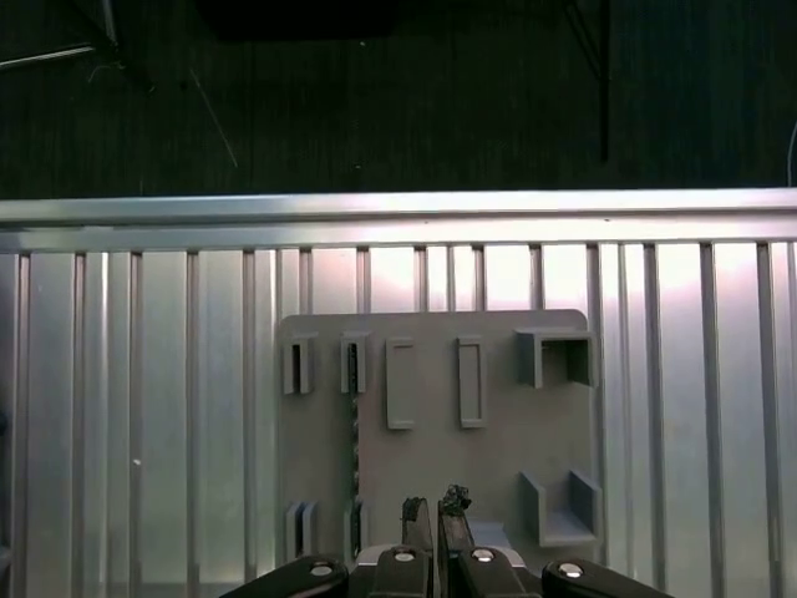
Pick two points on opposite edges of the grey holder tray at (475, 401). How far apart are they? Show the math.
Actual size: about 21.1 cm
Edge pixels: (279, 443), (593, 436)
Apparent size = sqrt((593 - 279)^2 + (443 - 436)^2) = 314 px
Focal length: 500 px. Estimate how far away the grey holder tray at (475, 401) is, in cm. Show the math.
Depth = focal length * actual size / apparent size = 500 * 21.1 / 314 = 33.6 cm
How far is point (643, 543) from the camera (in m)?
0.33
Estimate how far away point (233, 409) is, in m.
0.34
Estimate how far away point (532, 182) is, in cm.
116.3
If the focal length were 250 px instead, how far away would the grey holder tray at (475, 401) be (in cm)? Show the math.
Depth = focal length * actual size / apparent size = 250 * 21.1 / 314 = 16.8 cm
